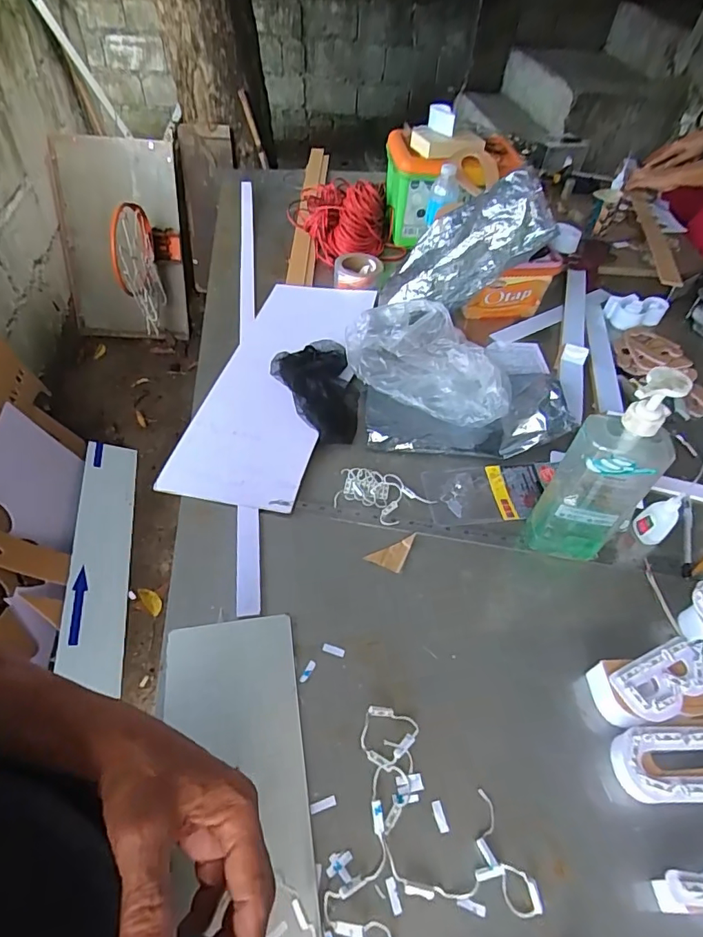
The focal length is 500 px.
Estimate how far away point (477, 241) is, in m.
0.833
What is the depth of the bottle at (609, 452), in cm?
57.6
